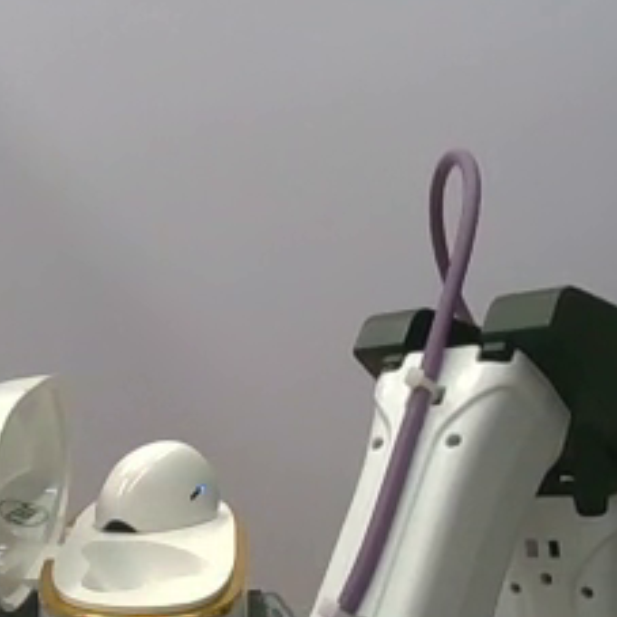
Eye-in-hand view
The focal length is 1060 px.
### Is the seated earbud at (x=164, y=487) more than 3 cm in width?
no

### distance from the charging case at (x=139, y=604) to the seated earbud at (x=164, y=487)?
2.2 cm

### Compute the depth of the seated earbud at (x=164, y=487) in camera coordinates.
13.0 cm

